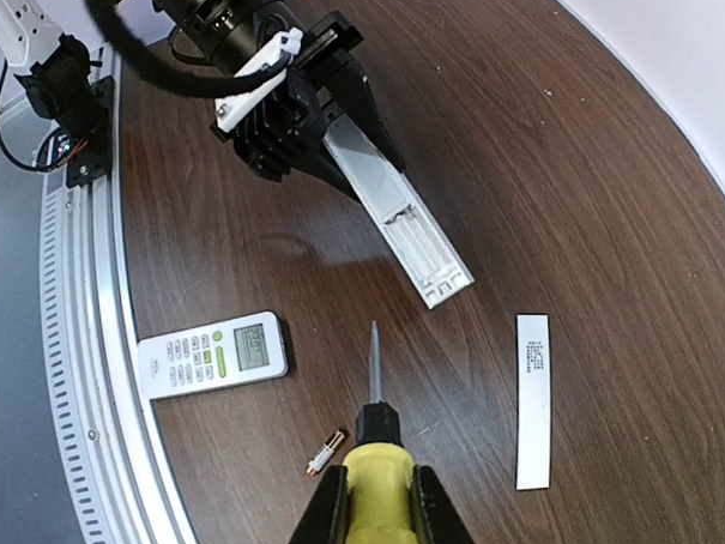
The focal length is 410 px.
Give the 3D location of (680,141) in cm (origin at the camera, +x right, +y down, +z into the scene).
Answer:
(42.3, -17.3, 40.8)

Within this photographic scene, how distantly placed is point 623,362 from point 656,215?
17.9cm

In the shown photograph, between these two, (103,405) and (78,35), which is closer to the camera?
(103,405)

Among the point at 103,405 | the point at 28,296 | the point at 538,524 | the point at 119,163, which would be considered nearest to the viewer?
the point at 538,524

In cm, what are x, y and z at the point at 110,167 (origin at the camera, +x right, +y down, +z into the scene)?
(-31.1, -12.8, 42.6)

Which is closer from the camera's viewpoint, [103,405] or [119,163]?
[103,405]

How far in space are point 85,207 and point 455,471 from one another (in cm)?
48.3

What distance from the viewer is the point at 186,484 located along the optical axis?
299 mm

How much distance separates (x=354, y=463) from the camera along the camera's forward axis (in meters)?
0.094

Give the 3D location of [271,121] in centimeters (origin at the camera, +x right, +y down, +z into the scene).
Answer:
(-3.4, -5.5, 14.1)

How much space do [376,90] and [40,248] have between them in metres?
0.453

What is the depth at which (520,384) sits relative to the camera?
315mm

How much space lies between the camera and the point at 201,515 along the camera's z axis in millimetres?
288

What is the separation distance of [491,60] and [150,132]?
444mm

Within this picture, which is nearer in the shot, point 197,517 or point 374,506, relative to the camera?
point 374,506

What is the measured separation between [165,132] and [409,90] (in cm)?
29.8

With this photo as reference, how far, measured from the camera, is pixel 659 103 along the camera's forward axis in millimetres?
433

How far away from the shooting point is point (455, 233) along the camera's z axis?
37.1 cm

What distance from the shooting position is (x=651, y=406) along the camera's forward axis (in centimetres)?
29.9

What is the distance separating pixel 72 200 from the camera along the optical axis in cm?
41.0

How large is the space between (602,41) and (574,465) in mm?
587

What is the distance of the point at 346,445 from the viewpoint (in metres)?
0.308

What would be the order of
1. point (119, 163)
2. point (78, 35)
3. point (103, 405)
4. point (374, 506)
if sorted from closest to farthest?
point (374, 506)
point (103, 405)
point (119, 163)
point (78, 35)
